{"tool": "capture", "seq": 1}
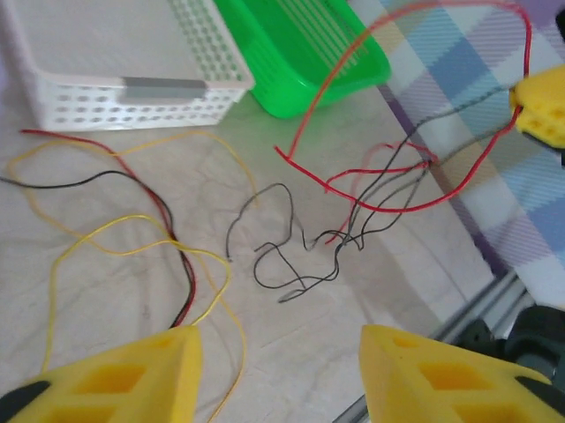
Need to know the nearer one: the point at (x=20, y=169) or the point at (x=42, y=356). The point at (x=42, y=356).
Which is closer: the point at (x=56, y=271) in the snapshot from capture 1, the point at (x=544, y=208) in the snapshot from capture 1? The point at (x=56, y=271) in the snapshot from capture 1.
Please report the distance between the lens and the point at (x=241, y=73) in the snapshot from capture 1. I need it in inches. About 15.1in.
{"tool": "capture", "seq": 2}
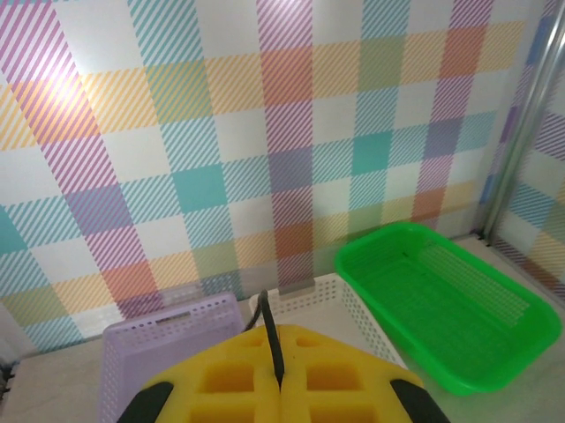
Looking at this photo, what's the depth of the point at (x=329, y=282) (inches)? About 28.9in.
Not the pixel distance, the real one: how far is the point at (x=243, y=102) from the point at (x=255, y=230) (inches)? About 10.6in.
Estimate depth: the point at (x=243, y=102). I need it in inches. About 22.4in.
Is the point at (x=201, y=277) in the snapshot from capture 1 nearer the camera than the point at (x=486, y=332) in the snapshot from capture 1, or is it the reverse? The point at (x=201, y=277) in the snapshot from capture 1.
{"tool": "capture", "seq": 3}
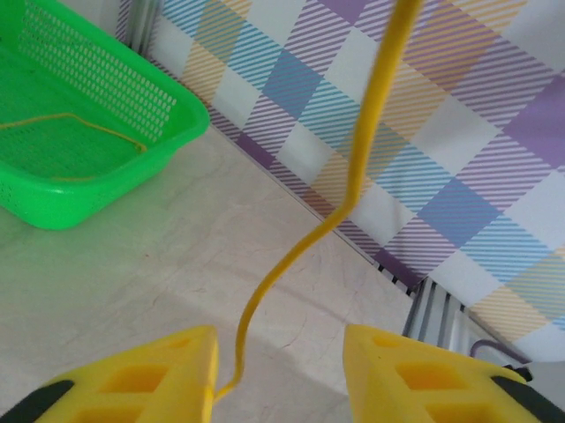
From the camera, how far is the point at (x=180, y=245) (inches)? About 15.9in.
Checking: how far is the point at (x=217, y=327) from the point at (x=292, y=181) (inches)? About 14.9in.
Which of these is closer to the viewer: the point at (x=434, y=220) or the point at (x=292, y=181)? The point at (x=434, y=220).
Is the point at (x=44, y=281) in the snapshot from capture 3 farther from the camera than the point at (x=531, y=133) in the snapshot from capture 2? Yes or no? No.
